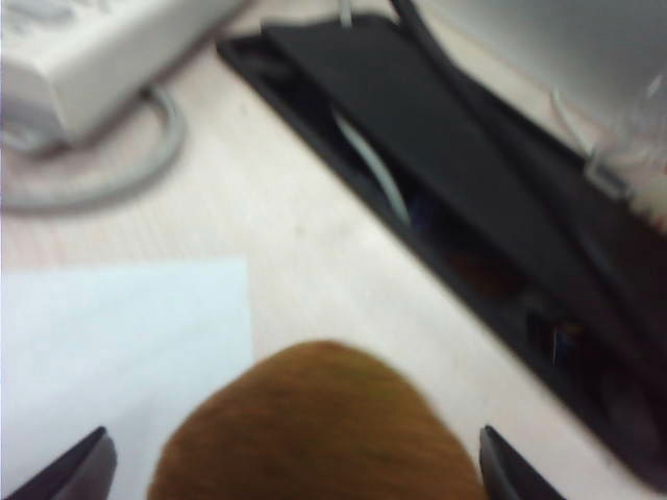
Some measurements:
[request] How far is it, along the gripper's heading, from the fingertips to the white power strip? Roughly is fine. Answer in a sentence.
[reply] In the pointing direction, the distance still to close between the jaws and the white power strip is 0.10 meters.
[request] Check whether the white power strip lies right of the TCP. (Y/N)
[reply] N
